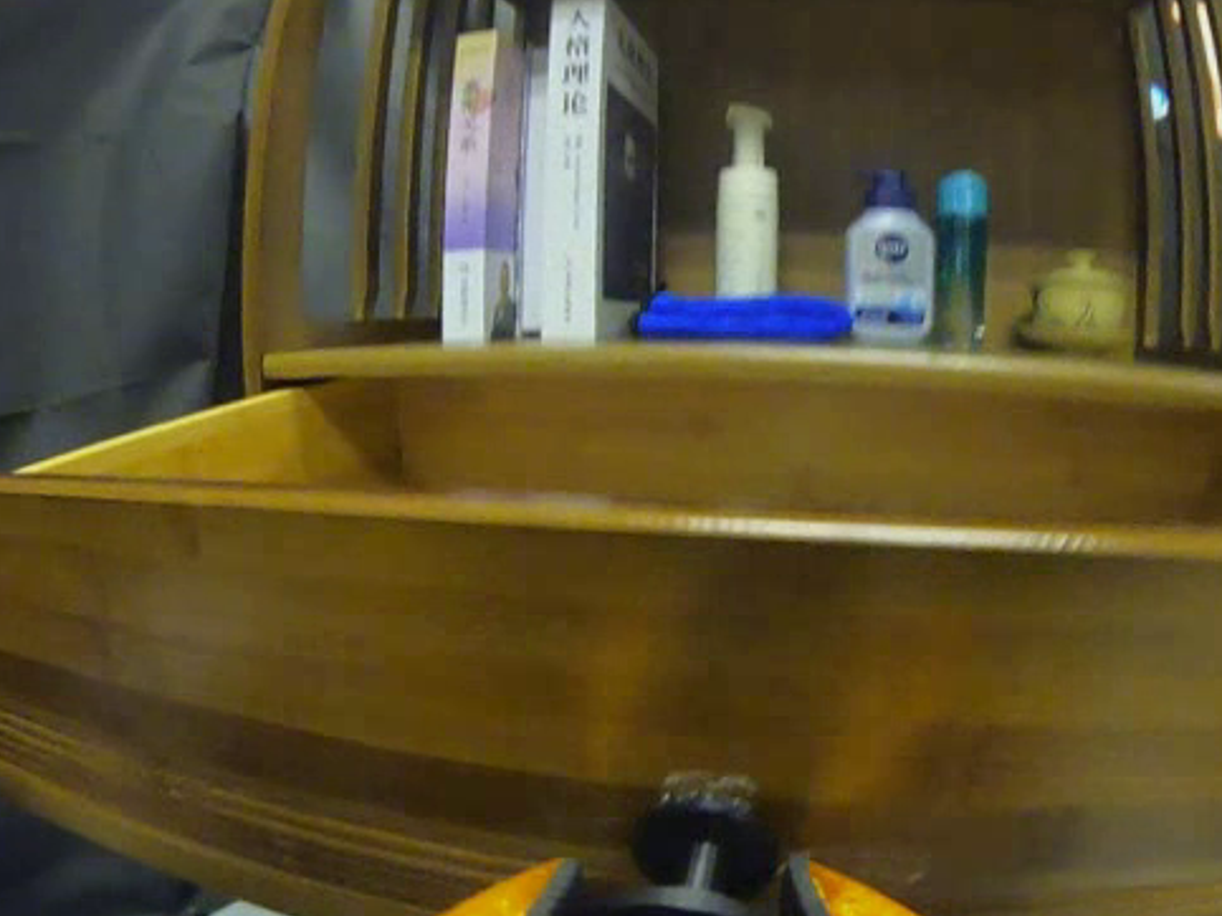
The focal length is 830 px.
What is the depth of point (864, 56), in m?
0.565
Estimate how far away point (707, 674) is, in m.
0.138
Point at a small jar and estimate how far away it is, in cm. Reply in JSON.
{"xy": [1079, 307], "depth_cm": 50.9}
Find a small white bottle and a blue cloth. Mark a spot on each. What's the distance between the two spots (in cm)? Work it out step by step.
Small white bottle: pixel (886, 259), depth: about 51.8 cm
Blue cloth: pixel (745, 322), depth: about 49.9 cm
Gap in the image plane: about 11.5 cm
Depth gap = 51.8 - 49.9 = 1.9 cm
Total distance = sqrt(gap in the image plane^2 + depth gap^2) = sqrt(11.5^2 + 1.9^2) = 11.7 cm
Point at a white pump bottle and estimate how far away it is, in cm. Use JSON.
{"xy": [745, 203], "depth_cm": 53.1}
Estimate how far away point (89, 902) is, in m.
0.805
